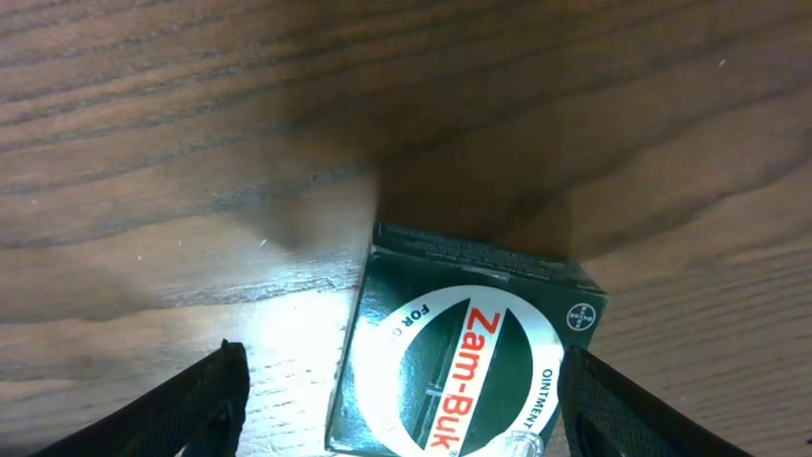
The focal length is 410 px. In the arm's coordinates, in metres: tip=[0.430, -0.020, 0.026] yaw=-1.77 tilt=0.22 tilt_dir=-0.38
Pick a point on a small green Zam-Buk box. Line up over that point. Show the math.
Small green Zam-Buk box: at (462, 368)
Going straight down, the gripper lands at: (399, 352)
Offset right in the image: about 0.016 m
Offset up in the image: about -0.005 m
Image right, in the arm's axes = (cos(yaw), sin(yaw)) = (cos(-1.77), sin(-1.77)) = (-0.198, -0.980)
Image up, in the arm's axes = (-sin(yaw), cos(yaw)) = (0.980, -0.198)
Move = offset right * image right + offset up * image up = 0.016 * (-0.198, -0.980) + (-0.005) * (0.980, -0.198) = (-0.008, -0.015) m
New position = tip + move = (0.430, -0.020) + (-0.008, -0.015) = (0.422, -0.035) m
Length of the move = sqrt((-0.008)^2 + (-0.015)^2) = 0.017 m
Lined up before the move (within 0.02 m)? 0.017 < 0.02, so yes
